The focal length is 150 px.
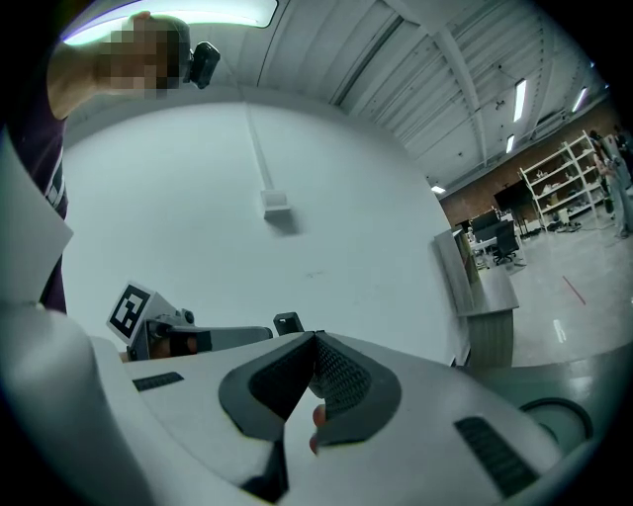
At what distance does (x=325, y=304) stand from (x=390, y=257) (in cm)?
41.2

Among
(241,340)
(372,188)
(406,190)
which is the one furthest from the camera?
(406,190)

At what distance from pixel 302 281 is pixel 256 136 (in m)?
0.65

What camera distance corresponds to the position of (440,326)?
29.16 inches

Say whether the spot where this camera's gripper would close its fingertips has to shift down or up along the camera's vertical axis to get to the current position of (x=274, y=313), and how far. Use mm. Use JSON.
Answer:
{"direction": "down", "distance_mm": 117}

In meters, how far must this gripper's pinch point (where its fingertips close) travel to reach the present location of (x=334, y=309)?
0.39

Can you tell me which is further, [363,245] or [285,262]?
[363,245]

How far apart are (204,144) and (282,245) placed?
0.52m

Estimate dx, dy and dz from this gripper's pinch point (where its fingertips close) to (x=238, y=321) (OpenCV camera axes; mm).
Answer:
(-195, 126, 233)

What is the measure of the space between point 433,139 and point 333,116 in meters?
1.97

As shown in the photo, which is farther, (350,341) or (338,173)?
(338,173)

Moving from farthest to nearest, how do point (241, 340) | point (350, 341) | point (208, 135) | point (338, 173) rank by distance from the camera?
point (338, 173)
point (208, 135)
point (241, 340)
point (350, 341)

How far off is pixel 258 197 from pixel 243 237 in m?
0.16

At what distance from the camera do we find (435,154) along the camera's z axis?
1995 mm

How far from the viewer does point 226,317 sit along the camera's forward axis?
32.8 centimetres

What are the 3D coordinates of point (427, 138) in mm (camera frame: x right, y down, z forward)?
(1681, -1733, 1633)

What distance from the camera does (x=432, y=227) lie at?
106.1cm

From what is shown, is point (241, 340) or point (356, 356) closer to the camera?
point (356, 356)

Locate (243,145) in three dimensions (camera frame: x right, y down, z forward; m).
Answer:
(-0.302, -0.440, 0.502)

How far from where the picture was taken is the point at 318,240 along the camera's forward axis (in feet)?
1.72

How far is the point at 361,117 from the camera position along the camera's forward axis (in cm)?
119.9

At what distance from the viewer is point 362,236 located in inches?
24.77

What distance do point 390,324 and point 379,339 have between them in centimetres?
8.8

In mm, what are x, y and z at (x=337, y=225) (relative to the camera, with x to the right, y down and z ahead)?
(81, -106, 583)

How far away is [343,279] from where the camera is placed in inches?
20.54

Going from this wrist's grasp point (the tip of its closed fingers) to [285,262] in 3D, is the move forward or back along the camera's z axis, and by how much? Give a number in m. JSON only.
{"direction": "forward", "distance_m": 0.340}

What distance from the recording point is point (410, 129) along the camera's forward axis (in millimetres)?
1466
